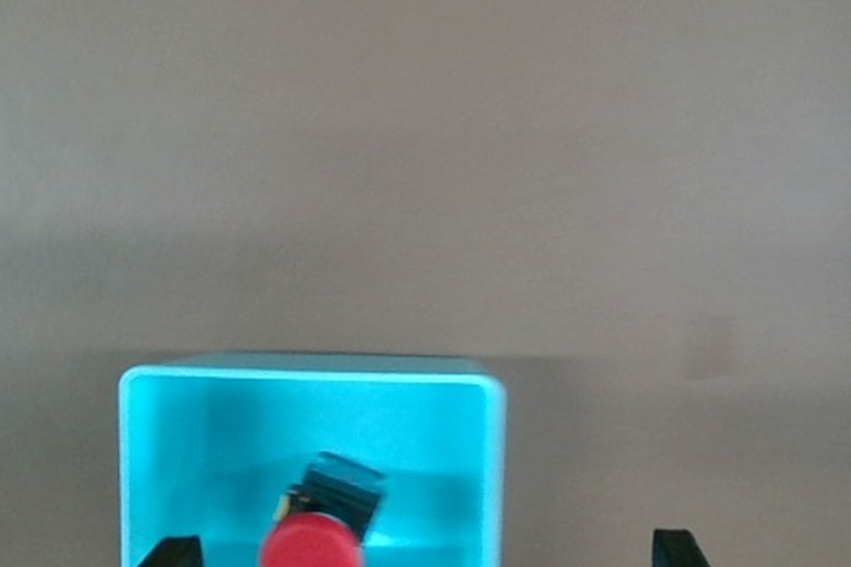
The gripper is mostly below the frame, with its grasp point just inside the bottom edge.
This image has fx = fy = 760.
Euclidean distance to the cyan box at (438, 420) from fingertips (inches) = 8
